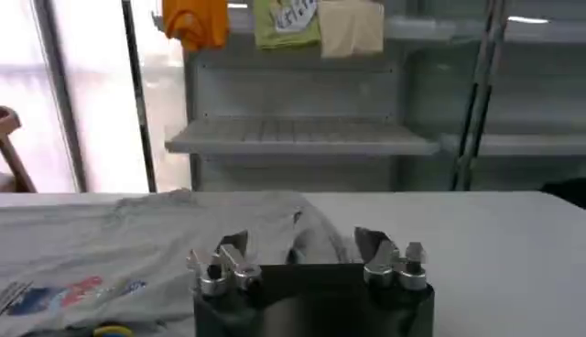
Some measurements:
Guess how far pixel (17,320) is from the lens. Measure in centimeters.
It's 23.1 cm away.

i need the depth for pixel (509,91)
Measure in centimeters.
Depth: 133.5 cm.

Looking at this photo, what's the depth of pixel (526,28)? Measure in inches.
36.2 in, roughly.

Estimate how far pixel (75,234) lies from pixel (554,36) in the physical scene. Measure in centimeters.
approx 131.9 cm

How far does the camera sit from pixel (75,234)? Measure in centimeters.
It's about 34.2 cm away.

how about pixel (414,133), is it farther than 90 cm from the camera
Yes.

